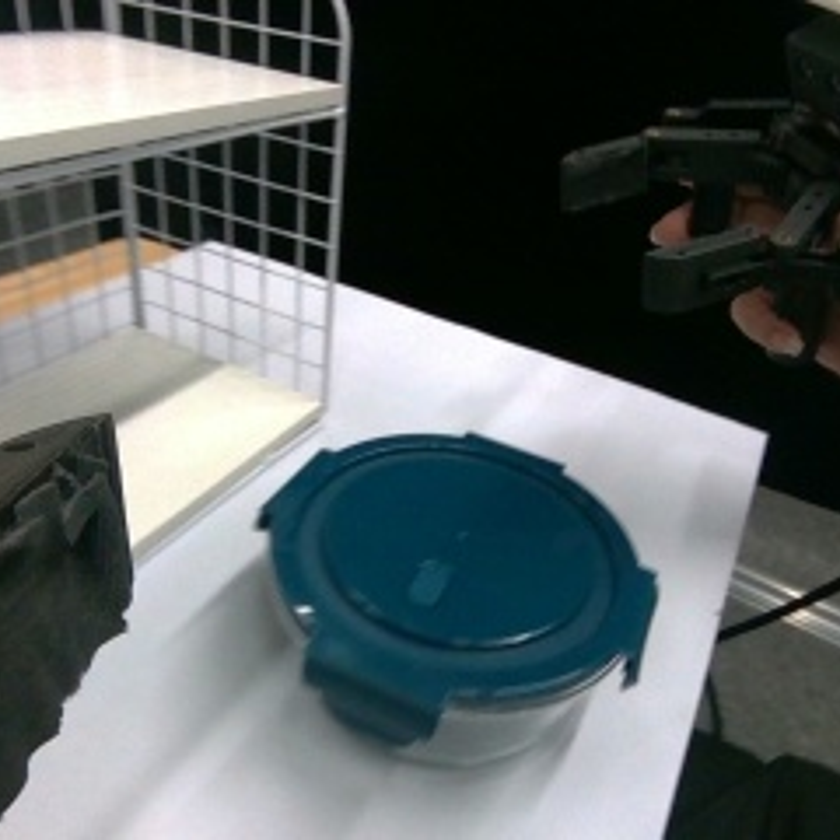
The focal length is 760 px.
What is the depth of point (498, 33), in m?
1.095
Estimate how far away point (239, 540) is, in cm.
37.8
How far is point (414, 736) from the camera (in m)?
0.241
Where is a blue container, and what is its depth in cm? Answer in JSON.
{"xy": [456, 561], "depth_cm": 28.8}
